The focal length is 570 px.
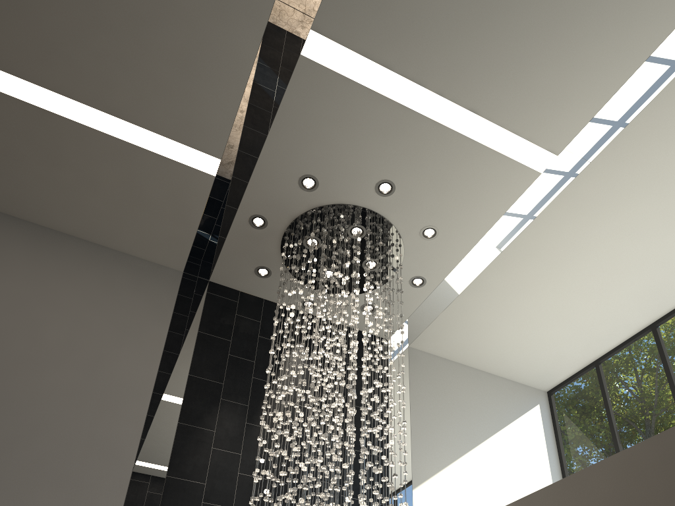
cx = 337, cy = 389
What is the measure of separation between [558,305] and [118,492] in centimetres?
511

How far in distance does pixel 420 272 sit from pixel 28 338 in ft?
13.1

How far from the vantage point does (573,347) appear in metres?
7.24

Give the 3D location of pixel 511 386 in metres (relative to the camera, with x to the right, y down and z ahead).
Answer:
(2.41, -0.04, 7.87)

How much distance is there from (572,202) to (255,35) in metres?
3.16

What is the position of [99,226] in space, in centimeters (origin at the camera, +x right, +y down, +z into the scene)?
(-245, -168, 586)

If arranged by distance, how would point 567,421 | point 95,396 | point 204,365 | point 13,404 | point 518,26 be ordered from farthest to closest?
point 567,421
point 204,365
point 95,396
point 13,404
point 518,26

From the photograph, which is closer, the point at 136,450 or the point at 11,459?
the point at 11,459

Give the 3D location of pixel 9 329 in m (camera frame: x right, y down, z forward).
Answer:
(-3.01, -0.55, 5.22)

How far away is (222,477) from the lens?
214 inches

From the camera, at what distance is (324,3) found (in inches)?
158

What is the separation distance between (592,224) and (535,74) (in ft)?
5.75

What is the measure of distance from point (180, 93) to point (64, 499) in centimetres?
347

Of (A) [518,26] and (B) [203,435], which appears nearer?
(A) [518,26]

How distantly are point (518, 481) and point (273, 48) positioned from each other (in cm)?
539

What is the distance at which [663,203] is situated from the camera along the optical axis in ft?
17.4

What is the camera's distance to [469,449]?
6971 millimetres

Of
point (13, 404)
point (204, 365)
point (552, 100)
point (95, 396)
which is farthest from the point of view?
point (204, 365)

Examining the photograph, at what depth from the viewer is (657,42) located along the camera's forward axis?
4128mm

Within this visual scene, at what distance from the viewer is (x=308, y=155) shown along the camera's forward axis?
504 centimetres

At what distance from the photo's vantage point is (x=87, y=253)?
5.96 m

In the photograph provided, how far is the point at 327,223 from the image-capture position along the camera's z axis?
568cm
